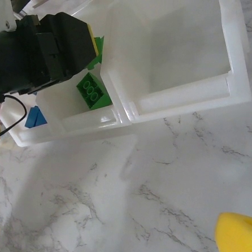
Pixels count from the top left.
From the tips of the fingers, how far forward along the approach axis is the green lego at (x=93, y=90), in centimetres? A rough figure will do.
26 cm
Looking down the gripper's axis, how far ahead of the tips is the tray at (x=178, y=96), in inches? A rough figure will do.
6 in
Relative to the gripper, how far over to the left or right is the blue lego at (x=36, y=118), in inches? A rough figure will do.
5 in to the left
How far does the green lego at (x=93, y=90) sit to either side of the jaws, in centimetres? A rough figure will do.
2 cm to the left
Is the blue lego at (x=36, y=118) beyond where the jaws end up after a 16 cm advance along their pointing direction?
Yes
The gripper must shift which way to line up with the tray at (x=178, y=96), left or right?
Right
